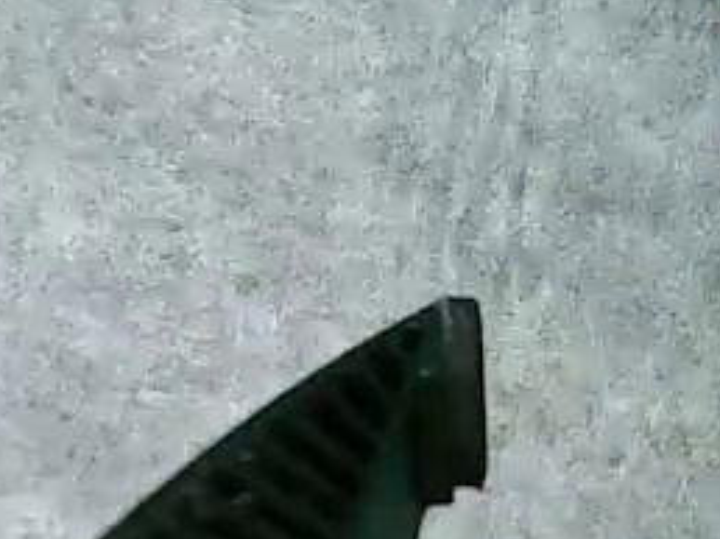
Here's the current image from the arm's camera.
Seen from the camera, the surface at x=182, y=4 lies at a depth of 8 inches.
From where the picture was taken, the surface at x=274, y=464 is about 4 inches away.
The estimated depth of the surface at x=665, y=85 from the camera is 8 inches.
